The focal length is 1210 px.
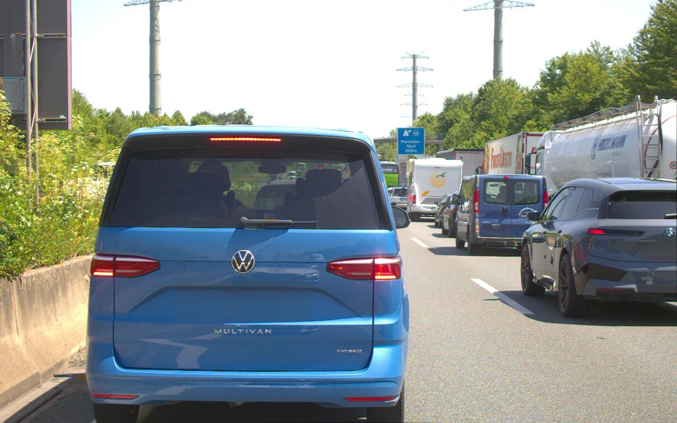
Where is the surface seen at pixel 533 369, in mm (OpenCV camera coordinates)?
(1685, 1378, 10326)

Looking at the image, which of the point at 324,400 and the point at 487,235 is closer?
the point at 324,400

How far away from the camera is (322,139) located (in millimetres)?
6647

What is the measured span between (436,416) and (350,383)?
1.66 meters

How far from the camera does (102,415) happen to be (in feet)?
24.3

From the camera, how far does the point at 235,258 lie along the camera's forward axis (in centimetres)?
640

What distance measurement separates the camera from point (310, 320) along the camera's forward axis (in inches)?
263

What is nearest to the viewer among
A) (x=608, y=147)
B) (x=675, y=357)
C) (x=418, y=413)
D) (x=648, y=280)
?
(x=418, y=413)

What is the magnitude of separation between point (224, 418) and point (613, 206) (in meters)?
7.46

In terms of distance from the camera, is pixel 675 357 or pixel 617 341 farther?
pixel 617 341

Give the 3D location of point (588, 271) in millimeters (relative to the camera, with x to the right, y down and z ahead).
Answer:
(2903, 737, 13909)

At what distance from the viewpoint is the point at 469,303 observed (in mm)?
16149

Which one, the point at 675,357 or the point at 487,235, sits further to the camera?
the point at 487,235

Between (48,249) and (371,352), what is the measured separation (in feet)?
16.0

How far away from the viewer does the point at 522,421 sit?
7.96 metres

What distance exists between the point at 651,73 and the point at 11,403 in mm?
70026

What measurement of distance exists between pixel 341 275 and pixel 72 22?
789cm

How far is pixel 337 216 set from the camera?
6727 mm

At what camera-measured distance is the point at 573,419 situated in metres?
8.07

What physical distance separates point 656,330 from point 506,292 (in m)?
4.76

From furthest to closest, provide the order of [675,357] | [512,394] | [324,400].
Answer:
[675,357]
[512,394]
[324,400]

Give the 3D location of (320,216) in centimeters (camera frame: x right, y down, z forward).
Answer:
(-9, 5, 672)

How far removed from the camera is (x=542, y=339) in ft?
40.5
